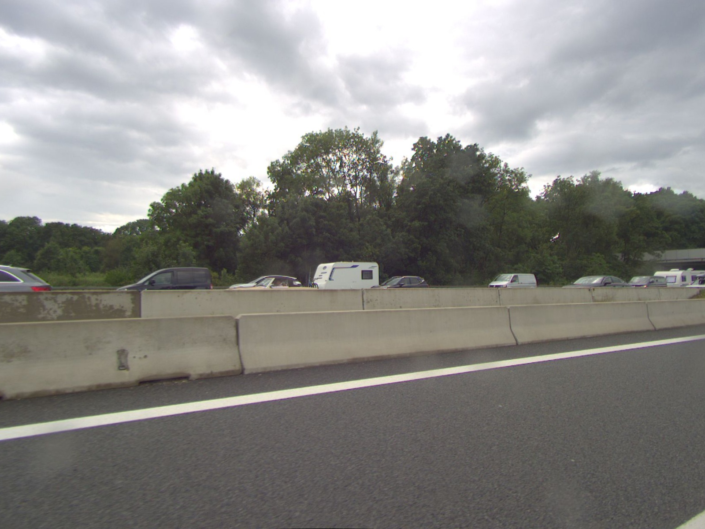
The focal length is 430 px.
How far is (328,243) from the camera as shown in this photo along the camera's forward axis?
4843 centimetres

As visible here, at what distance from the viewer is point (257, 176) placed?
69007mm

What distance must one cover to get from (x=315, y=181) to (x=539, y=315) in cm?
4635

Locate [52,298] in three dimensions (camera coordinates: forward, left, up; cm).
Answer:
(845, 607, -66)

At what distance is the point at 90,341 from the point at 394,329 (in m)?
4.74

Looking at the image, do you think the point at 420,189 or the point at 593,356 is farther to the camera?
the point at 420,189

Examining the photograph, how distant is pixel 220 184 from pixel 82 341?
164ft

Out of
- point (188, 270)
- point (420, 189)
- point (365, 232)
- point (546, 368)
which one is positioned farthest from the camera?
point (420, 189)

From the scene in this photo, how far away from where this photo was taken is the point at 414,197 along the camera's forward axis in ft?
181

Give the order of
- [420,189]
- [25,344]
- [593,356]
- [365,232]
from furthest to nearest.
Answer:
1. [420,189]
2. [365,232]
3. [593,356]
4. [25,344]

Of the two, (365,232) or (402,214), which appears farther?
(402,214)

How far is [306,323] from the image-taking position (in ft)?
22.4

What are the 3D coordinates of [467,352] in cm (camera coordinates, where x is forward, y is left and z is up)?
(778, -203, -150)

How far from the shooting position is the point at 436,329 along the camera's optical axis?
8.30 meters

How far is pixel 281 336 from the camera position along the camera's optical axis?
6546mm

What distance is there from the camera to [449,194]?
5639cm

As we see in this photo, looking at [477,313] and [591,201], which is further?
[591,201]

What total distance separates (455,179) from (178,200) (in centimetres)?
3550

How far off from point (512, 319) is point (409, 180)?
48606 millimetres

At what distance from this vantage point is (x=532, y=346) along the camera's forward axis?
8112mm

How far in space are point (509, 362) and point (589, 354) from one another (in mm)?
1777

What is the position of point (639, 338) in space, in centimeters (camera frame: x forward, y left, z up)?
(996, -632, -158)

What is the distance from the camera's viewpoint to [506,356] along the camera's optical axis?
7.47 meters
